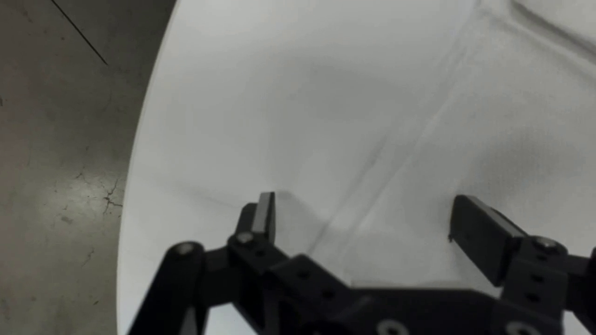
The photo places the point at column 464, row 217 at a depth of 15.3 centimeters.
The photo places the point at column 34, row 251 at a depth of 112.1 centimeters.
The photo places the point at column 42, row 132 at a depth of 102.3 centimeters.
The photo places the point at column 66, row 135 at a depth of 101.9 centimeters.
The photo places the point at column 422, row 114 at a depth of 15.6 centimeters.
The photo places the point at column 493, row 110 at a depth of 15.1 centimeters.
